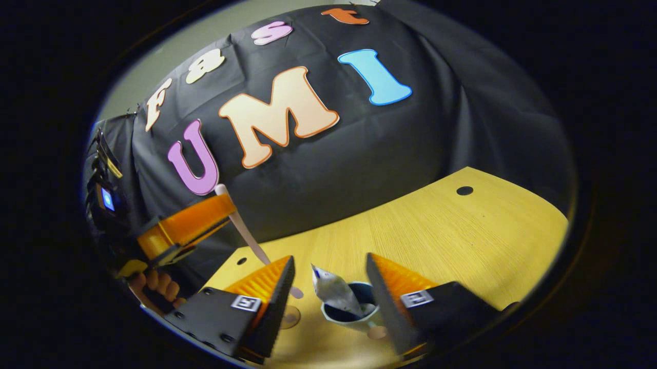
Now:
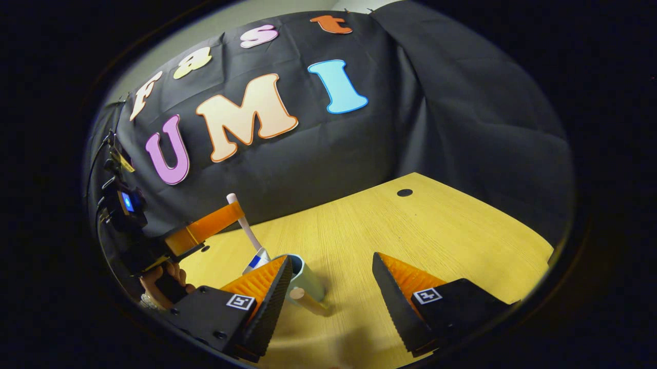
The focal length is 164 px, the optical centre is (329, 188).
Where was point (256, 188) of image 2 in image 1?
[298, 194]
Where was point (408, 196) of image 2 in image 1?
[470, 194]
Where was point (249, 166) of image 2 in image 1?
[288, 170]
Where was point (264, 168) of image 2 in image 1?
[305, 171]
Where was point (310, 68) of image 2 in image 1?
[340, 59]
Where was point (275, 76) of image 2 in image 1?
[303, 68]
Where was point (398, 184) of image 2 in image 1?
[454, 181]
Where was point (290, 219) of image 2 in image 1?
[339, 226]
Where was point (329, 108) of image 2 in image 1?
[372, 100]
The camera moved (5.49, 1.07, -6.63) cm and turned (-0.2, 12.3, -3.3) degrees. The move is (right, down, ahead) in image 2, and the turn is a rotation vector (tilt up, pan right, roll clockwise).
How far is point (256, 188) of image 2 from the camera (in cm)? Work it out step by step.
Match in image 1: (298, 194)
Lens distortion: small
Corrected for the turn = (298, 194) rotated by (0.2, -12.3, 3.3) degrees = (259, 191)
Disparity in x = 259 − 256 = 3 px, too small to triangulate
Estimated depth ≈ 56.8 cm
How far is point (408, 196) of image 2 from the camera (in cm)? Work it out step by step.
Match in image 1: (470, 194)
Lens distortion: too large to triangulate
Estimated depth ≈ 46.5 cm
